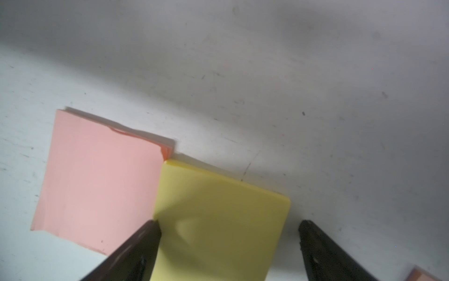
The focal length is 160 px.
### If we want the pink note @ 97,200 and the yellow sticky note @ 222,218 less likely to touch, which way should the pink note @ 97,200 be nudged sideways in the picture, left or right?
Left

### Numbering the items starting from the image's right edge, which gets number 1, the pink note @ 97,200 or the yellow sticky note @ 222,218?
The yellow sticky note

